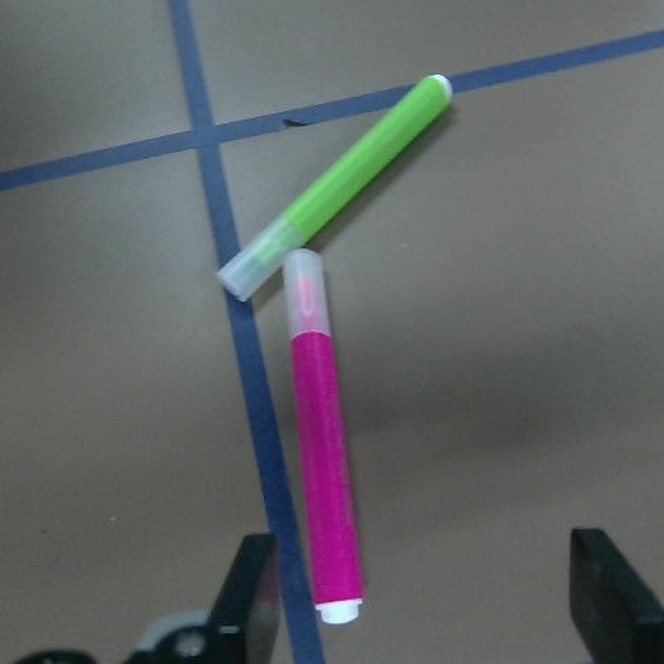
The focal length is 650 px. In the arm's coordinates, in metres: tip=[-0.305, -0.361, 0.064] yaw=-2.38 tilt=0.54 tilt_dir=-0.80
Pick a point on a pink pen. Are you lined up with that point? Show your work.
Pink pen: at (337, 587)
Going straight down, the gripper lands at: (412, 580)
Offset right in the image ≈ -0.024 m
Offset up in the image ≈ -0.002 m
Image right, in the arm's axes = (cos(yaw), sin(yaw)) = (cos(-2.38), sin(-2.38)) = (-0.724, -0.690)
Image up, in the arm's axes = (-sin(yaw), cos(yaw)) = (0.690, -0.724)
Move = offset right × image right + offset up × image up = -0.024 × (-0.724, -0.690) + (-0.002) × (0.690, -0.724) = (0.016, 0.018) m
Goal = tip + move = (-0.305, -0.361) + (0.016, 0.018) = (-0.289, -0.343) m
Distance to move = √(0.016² + 0.018²) = 0.024 m
Lined up (within 0.02 m)? 0.024 ≥ 0.02, so no
